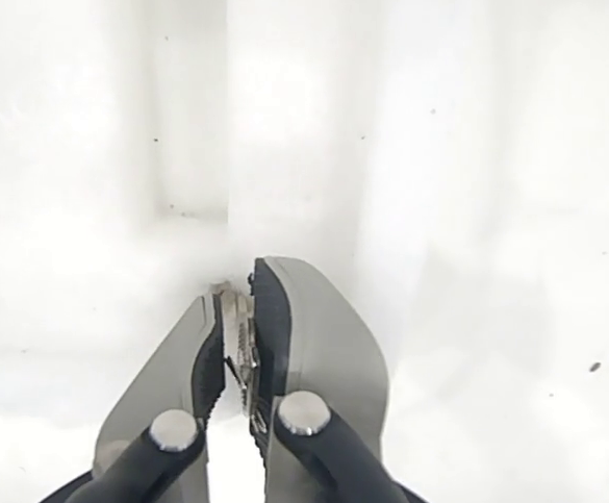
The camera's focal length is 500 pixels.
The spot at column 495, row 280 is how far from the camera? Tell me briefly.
In camera coordinates, the spot at column 495, row 280 has a depth of 0.162 metres.
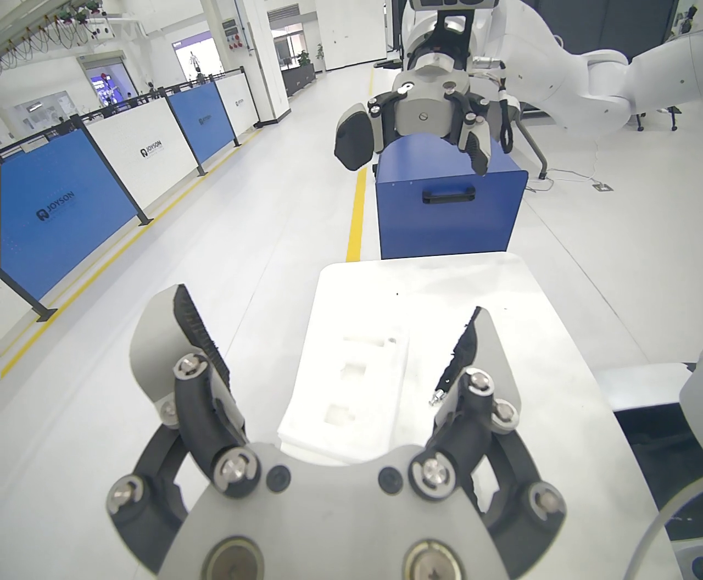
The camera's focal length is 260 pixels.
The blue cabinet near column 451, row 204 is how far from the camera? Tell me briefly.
In camera coordinates, the blue cabinet near column 451, row 204 has a depth of 0.758 metres.
